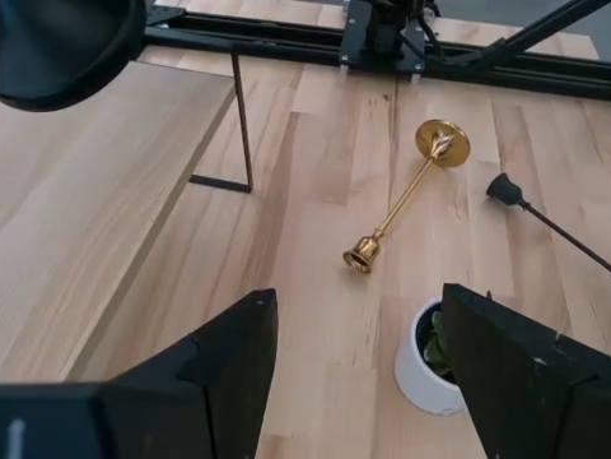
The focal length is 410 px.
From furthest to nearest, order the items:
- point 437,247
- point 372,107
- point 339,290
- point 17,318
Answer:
point 372,107, point 437,247, point 339,290, point 17,318

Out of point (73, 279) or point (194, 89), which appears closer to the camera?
point (73, 279)

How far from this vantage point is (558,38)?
0.682 meters

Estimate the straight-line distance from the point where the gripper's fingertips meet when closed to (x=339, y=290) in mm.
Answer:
297

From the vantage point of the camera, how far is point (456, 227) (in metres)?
0.449

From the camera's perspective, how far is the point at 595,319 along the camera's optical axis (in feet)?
1.270

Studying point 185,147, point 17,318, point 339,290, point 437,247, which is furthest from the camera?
point 437,247

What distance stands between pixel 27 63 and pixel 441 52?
56.1 centimetres

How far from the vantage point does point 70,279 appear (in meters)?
0.242

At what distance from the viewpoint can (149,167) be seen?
0.966ft

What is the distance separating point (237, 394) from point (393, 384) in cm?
31.0

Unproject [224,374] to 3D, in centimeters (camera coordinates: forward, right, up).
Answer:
(6.5, -1.3, -2.3)

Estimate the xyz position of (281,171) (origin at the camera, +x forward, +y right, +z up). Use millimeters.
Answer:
(493, -27, 69)

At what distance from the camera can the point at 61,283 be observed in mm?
241

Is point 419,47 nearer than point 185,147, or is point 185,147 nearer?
point 185,147

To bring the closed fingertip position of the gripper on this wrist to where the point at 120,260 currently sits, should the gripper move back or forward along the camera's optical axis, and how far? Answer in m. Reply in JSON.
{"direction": "forward", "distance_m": 0.141}

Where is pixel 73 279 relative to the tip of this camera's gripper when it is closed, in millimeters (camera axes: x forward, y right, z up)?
(134, -149, -9)

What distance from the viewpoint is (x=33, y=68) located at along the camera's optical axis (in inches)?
7.94

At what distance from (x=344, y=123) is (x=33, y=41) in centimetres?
39.3

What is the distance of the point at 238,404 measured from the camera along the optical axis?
0.073 metres

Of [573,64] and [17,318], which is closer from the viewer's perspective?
[17,318]

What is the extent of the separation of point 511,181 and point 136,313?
0.413 metres

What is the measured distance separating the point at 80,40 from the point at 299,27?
513mm

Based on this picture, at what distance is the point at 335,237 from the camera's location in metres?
0.438

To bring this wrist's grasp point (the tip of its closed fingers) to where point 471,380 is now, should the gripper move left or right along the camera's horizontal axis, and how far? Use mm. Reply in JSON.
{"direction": "right", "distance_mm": 21}

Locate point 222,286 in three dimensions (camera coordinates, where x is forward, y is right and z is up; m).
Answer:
(0.403, -0.080, -0.055)

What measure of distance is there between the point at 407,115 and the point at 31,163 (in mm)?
438
